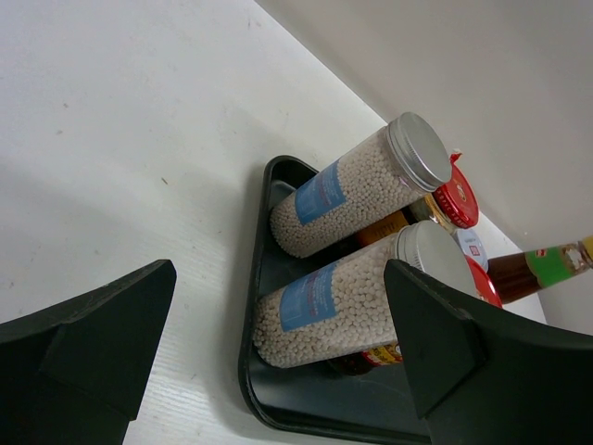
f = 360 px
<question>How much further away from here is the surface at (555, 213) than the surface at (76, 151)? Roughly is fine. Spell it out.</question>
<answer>Twenty-one inches</answer>
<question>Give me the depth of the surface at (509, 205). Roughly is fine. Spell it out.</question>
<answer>Thirty inches</answer>
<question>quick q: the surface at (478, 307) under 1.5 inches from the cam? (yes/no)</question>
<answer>No</answer>
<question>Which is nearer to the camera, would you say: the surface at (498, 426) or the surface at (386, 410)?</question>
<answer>The surface at (498, 426)</answer>
